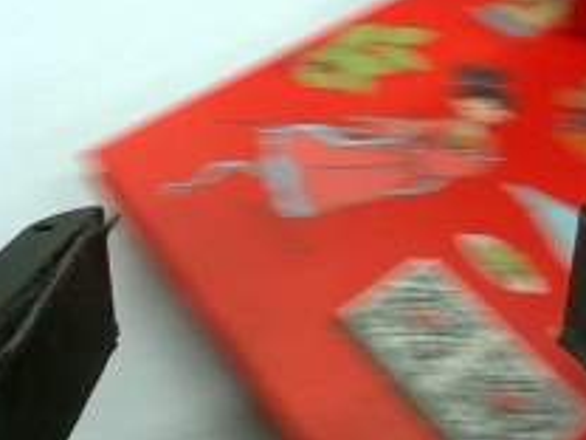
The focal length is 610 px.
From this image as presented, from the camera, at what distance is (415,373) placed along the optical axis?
0.390 feet

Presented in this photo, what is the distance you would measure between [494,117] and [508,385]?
0.233ft

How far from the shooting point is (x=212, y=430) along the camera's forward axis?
0.447 feet

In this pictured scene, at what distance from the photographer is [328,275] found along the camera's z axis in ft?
0.428

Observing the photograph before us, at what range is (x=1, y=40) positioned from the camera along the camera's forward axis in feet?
0.668

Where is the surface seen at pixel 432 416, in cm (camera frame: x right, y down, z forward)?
(2.6, 3.6, 11.4)

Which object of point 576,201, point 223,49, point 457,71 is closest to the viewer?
point 576,201

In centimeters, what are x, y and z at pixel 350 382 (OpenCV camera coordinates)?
(1.1, 3.1, 11.8)

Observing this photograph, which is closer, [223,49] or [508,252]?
[508,252]

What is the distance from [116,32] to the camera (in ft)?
0.679

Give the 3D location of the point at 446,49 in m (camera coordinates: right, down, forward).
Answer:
(0.044, -0.048, 0.171)

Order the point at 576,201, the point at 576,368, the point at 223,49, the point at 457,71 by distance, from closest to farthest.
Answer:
the point at 576,368
the point at 576,201
the point at 457,71
the point at 223,49

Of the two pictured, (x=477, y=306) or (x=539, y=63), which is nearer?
(x=477, y=306)

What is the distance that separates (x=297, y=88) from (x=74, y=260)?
0.096m

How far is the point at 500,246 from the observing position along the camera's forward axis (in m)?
0.135

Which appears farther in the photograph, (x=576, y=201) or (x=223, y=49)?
(x=223, y=49)

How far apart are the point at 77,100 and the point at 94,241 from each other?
0.388ft

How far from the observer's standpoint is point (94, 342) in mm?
86

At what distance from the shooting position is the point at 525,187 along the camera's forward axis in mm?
145

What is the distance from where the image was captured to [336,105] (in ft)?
0.517

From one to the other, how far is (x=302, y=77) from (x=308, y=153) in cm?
2.7

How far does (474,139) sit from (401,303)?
0.051m

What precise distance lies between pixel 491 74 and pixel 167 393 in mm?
117
